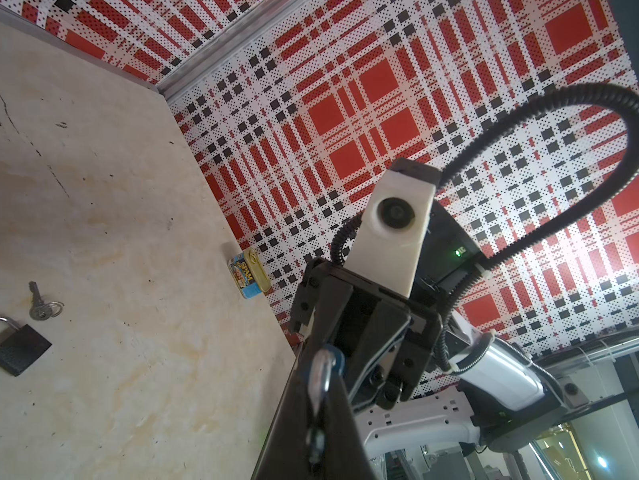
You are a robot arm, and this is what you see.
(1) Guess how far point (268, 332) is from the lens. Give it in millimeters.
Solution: I'd say 643 millimeters.
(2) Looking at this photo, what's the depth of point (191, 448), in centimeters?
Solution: It's roughly 35.2 centimeters from the lens.
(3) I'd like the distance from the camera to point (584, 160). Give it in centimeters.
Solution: Roughly 60.3 centimeters from the viewpoint.
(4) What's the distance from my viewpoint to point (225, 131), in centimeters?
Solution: Depth: 70.5 centimeters.
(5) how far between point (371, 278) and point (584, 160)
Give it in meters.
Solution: Somewhere around 0.707 meters.
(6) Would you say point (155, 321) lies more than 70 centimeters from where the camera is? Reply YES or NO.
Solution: NO
